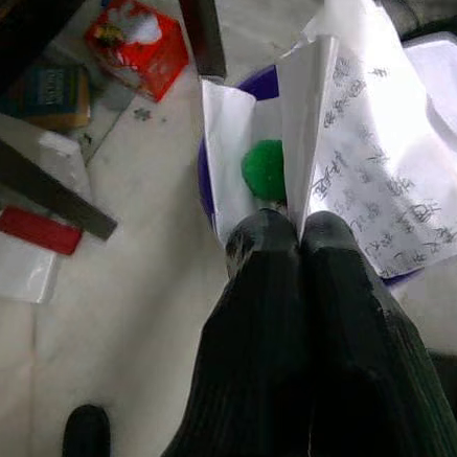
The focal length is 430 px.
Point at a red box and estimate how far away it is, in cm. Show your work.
Location: (137, 43)
Endpoints: (116, 78), (160, 12)
Span in pixels = √((160 − 116)² + (78 − 12)²) = 79 px
Physical span ≈ 14.5 cm
Distance = focal length × physical span / span in pixels = 430 × 14.5 / 79 = 78.9 cm
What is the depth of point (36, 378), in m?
0.70
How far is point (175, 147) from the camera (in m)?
0.81
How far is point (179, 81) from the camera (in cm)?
84.8
